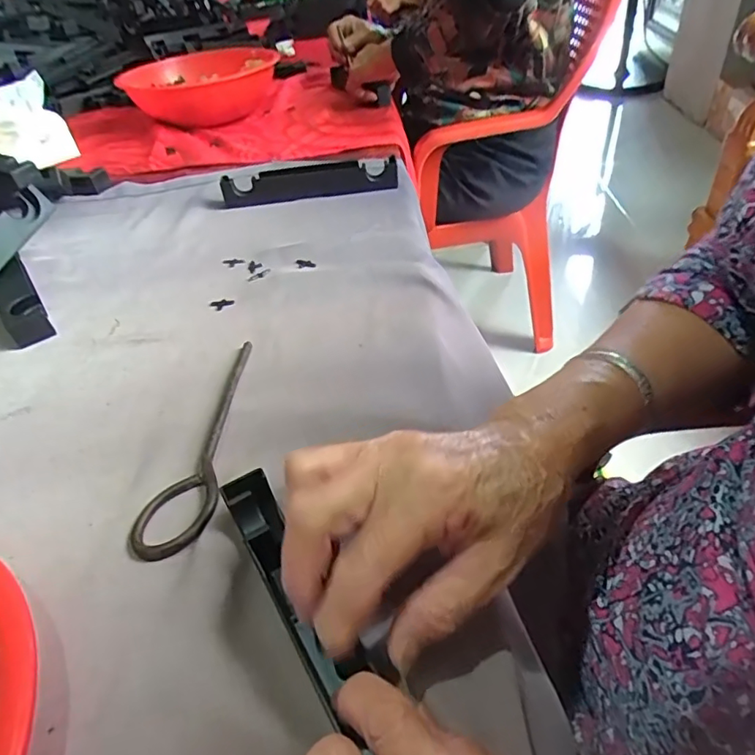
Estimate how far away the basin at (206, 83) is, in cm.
85.4
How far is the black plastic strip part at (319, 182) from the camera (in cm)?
60.5
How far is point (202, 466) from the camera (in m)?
0.343
